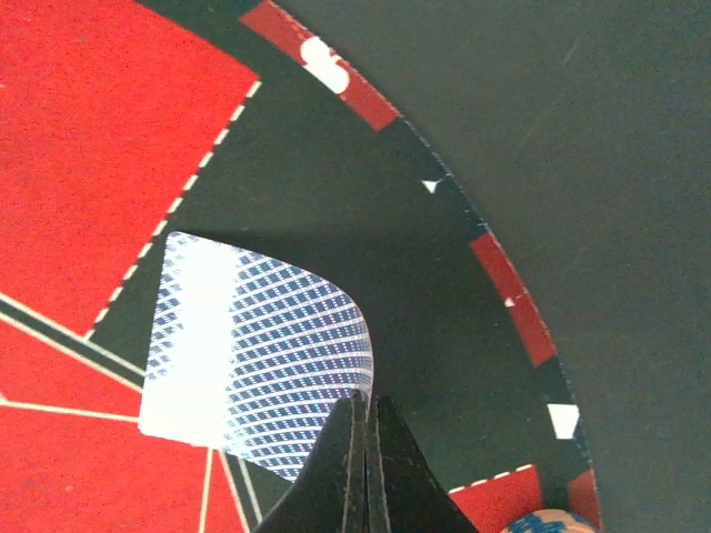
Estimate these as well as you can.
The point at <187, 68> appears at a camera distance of 11.3 centimetres.
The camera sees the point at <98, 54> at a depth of 11.1 centimetres.
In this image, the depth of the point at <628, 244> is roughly 13.0 centimetres.
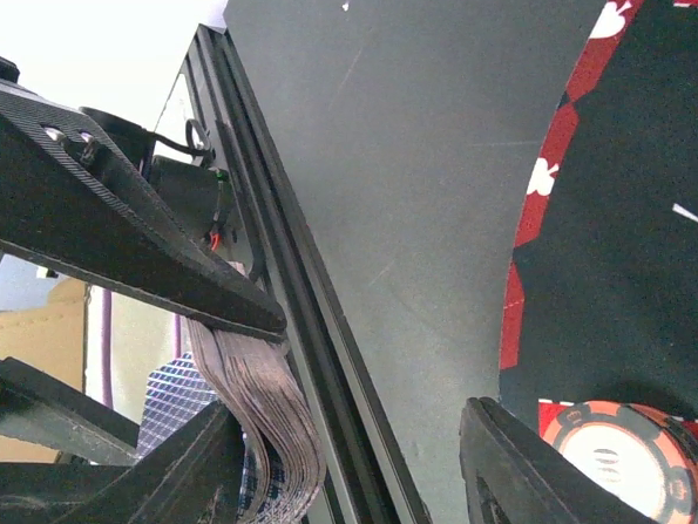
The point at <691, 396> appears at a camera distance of 13.0 centimetres.
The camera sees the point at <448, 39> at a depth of 23.2 centimetres.
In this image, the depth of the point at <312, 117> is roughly 32.5 centimetres.
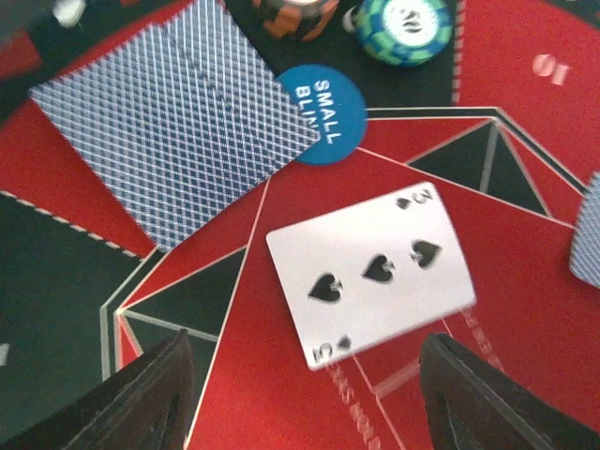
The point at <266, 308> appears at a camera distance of 15.8 centimetres.
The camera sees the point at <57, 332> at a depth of 14.3 centimetres.
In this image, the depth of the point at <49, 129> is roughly 15.3 centimetres.
